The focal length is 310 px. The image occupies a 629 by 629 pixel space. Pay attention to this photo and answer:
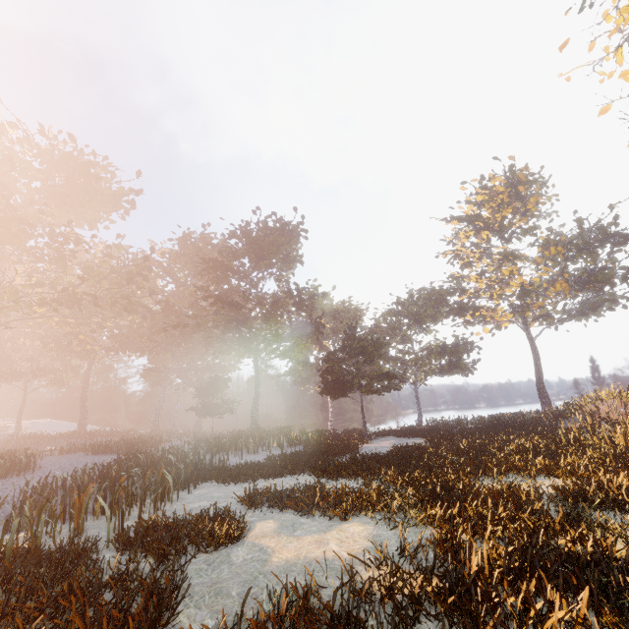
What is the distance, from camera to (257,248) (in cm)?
3794

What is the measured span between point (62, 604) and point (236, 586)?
2477mm

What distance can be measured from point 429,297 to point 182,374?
40.9m

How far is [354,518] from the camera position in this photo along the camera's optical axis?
7508mm

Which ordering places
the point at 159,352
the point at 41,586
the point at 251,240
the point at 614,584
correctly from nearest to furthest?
the point at 614,584 → the point at 41,586 → the point at 251,240 → the point at 159,352

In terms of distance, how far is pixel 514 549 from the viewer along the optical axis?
17.2ft

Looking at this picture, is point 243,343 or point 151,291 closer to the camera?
point 243,343

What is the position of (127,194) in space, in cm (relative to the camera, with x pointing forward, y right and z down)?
(4344, -2586, -1663)

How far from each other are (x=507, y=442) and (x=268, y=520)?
44.9 feet

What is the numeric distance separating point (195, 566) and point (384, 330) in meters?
39.0

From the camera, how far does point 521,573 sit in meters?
4.37

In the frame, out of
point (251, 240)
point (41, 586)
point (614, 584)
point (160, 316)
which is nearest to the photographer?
point (614, 584)

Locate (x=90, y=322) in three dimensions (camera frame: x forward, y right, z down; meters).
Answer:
(43.12, -30.66, 1.15)

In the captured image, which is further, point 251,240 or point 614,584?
point 251,240

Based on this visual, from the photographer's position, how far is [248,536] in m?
6.89

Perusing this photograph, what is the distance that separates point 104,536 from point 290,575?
212 inches

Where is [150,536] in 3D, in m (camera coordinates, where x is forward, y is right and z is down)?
(6.80, -3.54, 4.80)

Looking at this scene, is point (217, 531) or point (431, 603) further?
point (217, 531)

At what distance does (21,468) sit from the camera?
19281mm

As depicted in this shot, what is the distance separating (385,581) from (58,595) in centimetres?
479

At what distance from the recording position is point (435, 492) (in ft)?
27.0

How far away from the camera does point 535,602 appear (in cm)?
407

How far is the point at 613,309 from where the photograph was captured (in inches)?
1474
